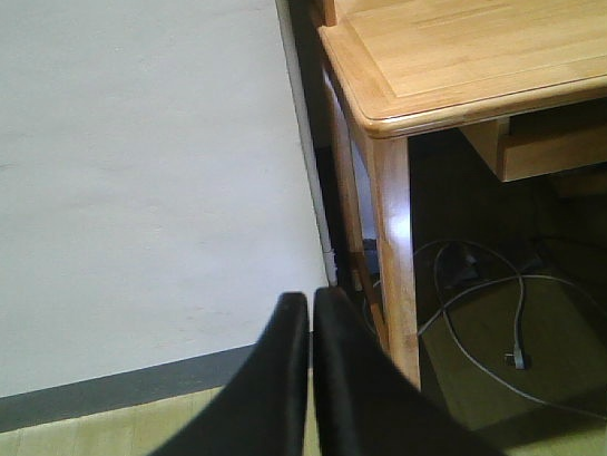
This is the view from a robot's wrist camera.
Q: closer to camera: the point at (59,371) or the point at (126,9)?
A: the point at (126,9)
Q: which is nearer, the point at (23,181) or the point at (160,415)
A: the point at (23,181)
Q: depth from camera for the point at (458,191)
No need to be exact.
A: 66 in
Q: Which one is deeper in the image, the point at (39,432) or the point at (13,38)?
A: the point at (39,432)
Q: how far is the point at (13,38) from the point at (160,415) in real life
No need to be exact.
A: 32 in
